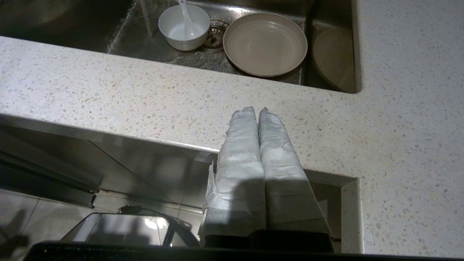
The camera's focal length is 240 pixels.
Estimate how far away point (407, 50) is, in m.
0.30
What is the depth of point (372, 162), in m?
0.24
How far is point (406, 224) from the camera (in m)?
0.21
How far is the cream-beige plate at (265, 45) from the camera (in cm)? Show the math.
Actual size ≈ 19.6 cm
Opposite edges: (223, 45), (307, 45)
Size in the image = 307 - 223 = 84 px
Depth = focal length × actual size / size in the image = 240 × 19.6 / 84 = 56.0 cm
